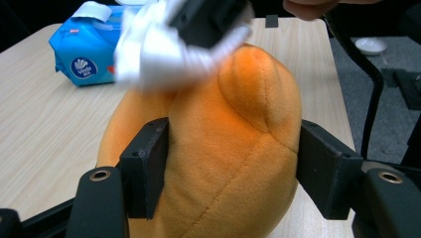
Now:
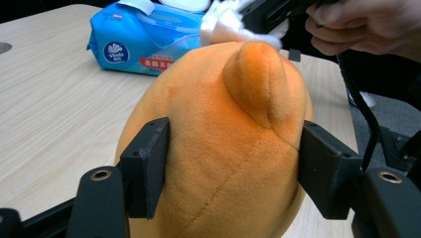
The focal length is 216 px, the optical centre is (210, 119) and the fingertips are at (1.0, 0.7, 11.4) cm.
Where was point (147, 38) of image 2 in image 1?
[108, 45]
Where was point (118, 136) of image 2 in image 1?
[98, 151]
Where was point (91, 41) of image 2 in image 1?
[57, 62]
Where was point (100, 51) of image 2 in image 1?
[69, 69]
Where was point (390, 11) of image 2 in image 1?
out of view
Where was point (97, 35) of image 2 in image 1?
[60, 55]
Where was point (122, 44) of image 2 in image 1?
[86, 57]
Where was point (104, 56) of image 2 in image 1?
[74, 73]
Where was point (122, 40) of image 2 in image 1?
[85, 54]
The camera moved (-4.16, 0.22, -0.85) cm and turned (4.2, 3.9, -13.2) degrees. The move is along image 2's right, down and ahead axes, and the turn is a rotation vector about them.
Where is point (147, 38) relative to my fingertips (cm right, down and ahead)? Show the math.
In image 1: (108, 45)
Lens distortion: small
Corrected for the turn = (108, 45) rotated by (-4.2, -3.9, 13.2) degrees = (111, 37)
Disparity in x = 111 − 147 = -36 px
Pixels from centre = 111 − 210 = -99 px
Depth = (focal length × move right − pixels from centre × move ahead) ÷ disparity = (216 × (-4.16) − (-99) × (-0.85)) ÷ (-36) = (-898.56 − 84.15) ÷ (-36) = -982.71 ÷ (-36) = 27.3 cm
Right of the camera = (x − centre x) × depth ÷ focal length = (147 − 210) × 27.3 ÷ 216 = -8.0 cm
Down from the camera = (y − centre y) × depth ÷ focal length = (38 − 119) × 27.3 ÷ 216 = -10.2 cm
From the fingertips = (right, down, depth) − fingertips = (-8.0, -10.2, 27.3) − (1.0, 0.7, 11.4) = (-9.0, -10.9, 15.9) cm
Between the fingers? no
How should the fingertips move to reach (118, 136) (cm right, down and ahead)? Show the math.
In image 1: (98, 151)
Lens distortion: small
Corrected for the turn = (98, 151) rotated by (-4.2, -3.9, 13.2) degrees = (71, 139)
Disparity in x = 71 − 118 = -47 px
Pixels from centre = 71 − 210 = -139 px
Depth = (focal length × move right − pixels from centre × move ahead) ÷ disparity = (216 × (-4.16) − (-139) × (-0.85)) ÷ (-47) = (-898.56 − 118.15) ÷ (-47) = -1016.71 ÷ (-47) = 21.6 cm
Right of the camera = (x − centre x) × depth ÷ focal length = (118 − 210) × 21.6 ÷ 216 = -9.2 cm
Down from the camera = (y − centre y) × depth ÷ focal length = (136 − 119) × 21.6 ÷ 216 = 1.7 cm
From the fingertips = (right, down, depth) − fingertips = (-9.2, 1.7, 21.6) − (1.0, 0.7, 11.4) = (-10.2, 1.0, 10.2) cm
Between the fingers? no
